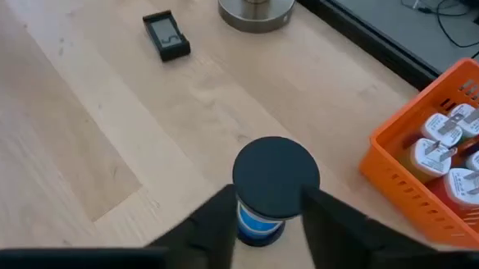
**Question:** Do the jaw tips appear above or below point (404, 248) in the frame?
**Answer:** Above.

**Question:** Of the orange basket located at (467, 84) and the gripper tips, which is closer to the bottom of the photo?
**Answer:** The gripper tips.

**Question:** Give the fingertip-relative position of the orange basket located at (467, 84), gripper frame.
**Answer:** Right by 20.9 centimetres, up by 2.4 centimetres, forward by 16.7 centimetres.

